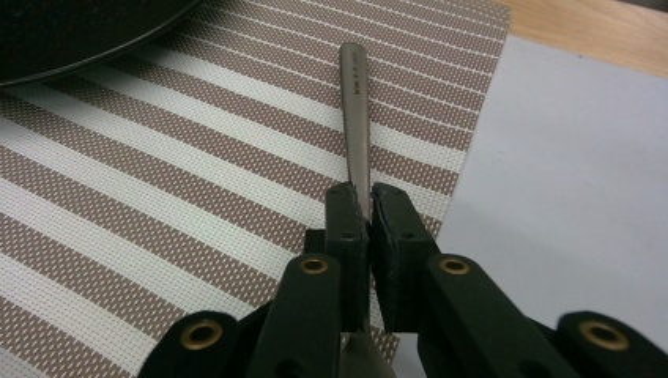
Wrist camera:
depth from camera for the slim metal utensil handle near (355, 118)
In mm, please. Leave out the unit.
132
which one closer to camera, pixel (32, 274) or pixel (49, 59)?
pixel (32, 274)
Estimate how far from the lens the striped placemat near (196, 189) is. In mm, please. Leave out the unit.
134
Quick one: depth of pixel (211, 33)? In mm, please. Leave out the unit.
178
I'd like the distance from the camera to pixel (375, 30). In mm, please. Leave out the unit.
182
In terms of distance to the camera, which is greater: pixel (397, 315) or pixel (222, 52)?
pixel (222, 52)
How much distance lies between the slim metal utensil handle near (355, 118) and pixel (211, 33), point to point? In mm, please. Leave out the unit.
101
